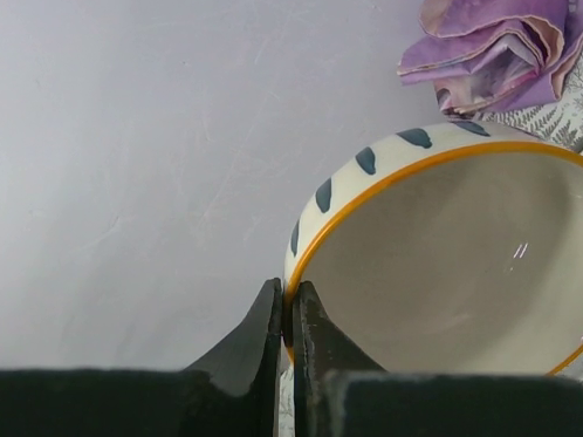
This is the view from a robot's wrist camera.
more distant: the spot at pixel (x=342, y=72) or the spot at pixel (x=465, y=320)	the spot at pixel (x=342, y=72)
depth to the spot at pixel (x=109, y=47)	19.5 inches
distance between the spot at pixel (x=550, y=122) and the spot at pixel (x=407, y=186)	14.2 inches
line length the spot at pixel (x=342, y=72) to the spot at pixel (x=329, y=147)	3.7 inches
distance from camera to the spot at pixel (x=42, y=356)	27.5 inches
